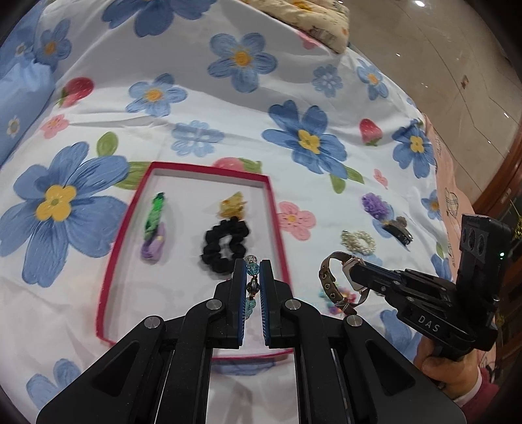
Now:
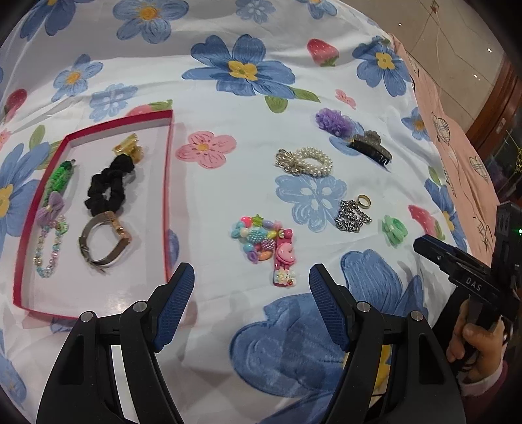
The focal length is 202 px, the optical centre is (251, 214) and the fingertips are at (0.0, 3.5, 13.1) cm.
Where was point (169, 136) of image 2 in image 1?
[273, 206]
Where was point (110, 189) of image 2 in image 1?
[230, 251]
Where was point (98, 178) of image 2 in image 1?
[213, 236]
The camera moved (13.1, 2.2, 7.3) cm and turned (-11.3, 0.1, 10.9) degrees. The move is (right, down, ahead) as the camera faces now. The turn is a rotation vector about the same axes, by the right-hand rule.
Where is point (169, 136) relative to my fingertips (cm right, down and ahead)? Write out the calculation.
In image 1: (273, 206)
Lens distortion: too large to triangulate
Depth by eye ≈ 23.4 cm
Right of the camera ≈ -10.8 cm
Down from the camera ≈ -10.2 cm
From the fingertips = (right, down, depth) − fingertips = (-10.8, -10.2, 23.4) − (0.0, 3.5, 13.1) = (-10.8, -13.7, 10.3) cm
If I closed now, would that point be between the fingertips? no
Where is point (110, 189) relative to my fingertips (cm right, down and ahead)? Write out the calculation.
In image 1: (230, 251)
Lens distortion: too large to triangulate
Depth by eye ≈ 18.8 cm
Right of the camera ≈ -16.1 cm
Down from the camera ≈ -2.9 cm
From the fingertips = (right, down, depth) − fingertips = (-16.1, -2.9, 18.8) − (0.0, 3.5, 13.1) = (-16.1, -6.4, 5.7) cm
If I closed now, would that point be between the fingertips? no
